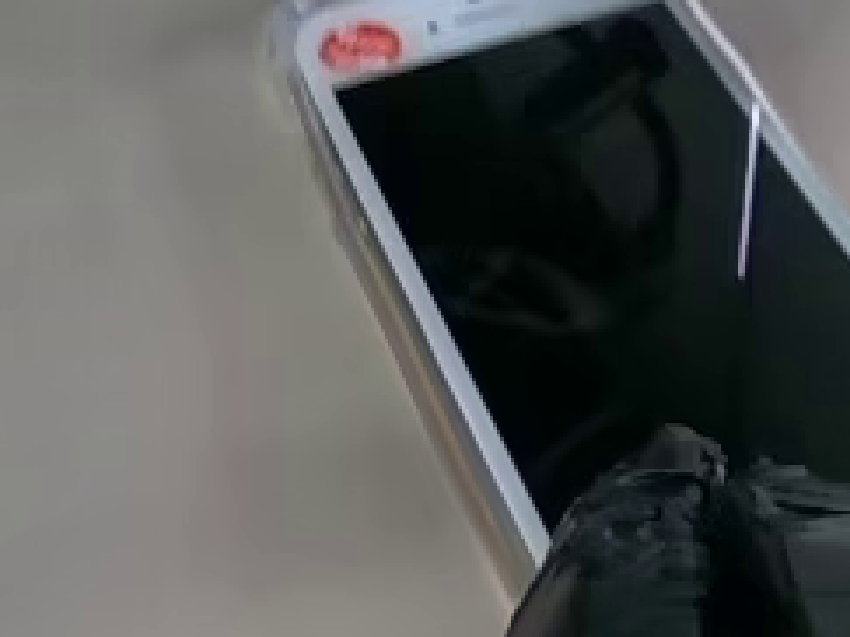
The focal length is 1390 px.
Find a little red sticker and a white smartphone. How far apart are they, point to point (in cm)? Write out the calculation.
Little red sticker: pixel (358, 47), depth ≈ 19.4 cm
White smartphone: pixel (599, 176), depth ≈ 18.3 cm
Gap in the image plane ≈ 3.9 cm
Depth gap = 19.4 - 18.3 = 1.1 cm
Straight-line distance = √(gap in the image plane² + depth gap²) = √(3.9² + 1.1²) = 4.1 cm
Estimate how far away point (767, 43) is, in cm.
19.5
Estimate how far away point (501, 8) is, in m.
0.198
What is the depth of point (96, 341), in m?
0.174
